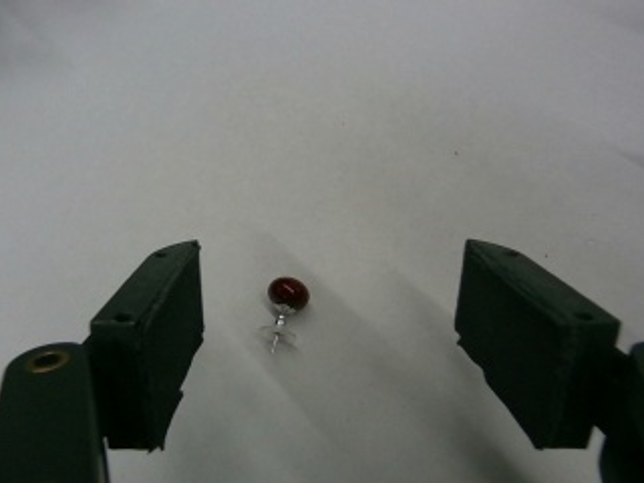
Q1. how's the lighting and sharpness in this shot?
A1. it's a bit dim and slightly soft, but the main things are still easy to make out.

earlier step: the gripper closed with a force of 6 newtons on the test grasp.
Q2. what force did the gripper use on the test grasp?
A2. it used 6 newtons.

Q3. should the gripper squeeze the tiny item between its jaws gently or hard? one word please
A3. gently

Q4. Roughly how far is the red-headed pin near (x=288, y=302) from the surface at (x=270, y=449) in the actual scene?
A4. About 1.5 in

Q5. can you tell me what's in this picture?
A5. a small stud-like item with a shiny dark red round top and a thin metal post lies on a plain whitish surface between two dark gripper jaws.

Q6. Give me the depth of the red-headed pin near (x=288, y=302).
A6. About 4.7 in

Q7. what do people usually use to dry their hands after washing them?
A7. a towel

Q8. Need to know the nearer one: the surface at (x=445, y=236) or the surface at (x=270, y=449).
A8. The surface at (x=270, y=449)

